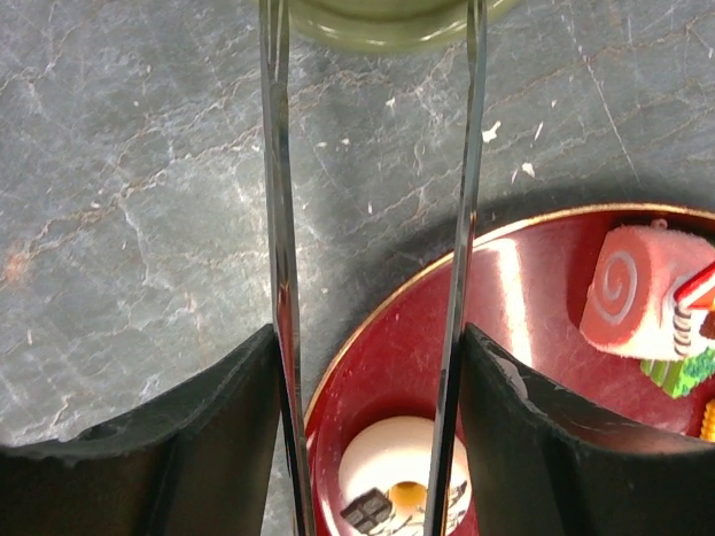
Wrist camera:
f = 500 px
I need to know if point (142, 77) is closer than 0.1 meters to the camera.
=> no
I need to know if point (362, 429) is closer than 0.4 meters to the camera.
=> yes
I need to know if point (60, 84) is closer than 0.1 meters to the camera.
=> no
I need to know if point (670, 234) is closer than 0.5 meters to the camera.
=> yes
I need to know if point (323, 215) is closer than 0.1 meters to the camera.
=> no
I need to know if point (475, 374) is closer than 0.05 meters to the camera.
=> no
